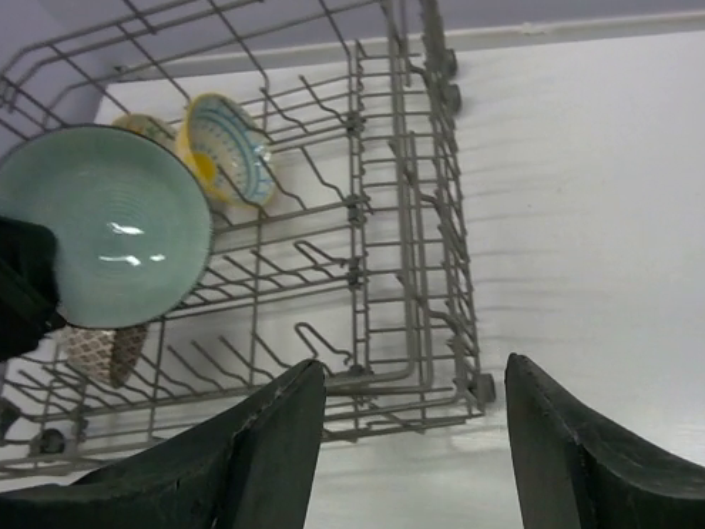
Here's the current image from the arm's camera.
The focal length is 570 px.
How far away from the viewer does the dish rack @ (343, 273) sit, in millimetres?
about 569 millimetres

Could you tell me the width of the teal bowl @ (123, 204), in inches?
about 3.4 inches

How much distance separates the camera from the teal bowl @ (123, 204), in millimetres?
about 334 millimetres

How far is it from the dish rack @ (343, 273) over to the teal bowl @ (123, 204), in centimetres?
about 25.5 centimetres

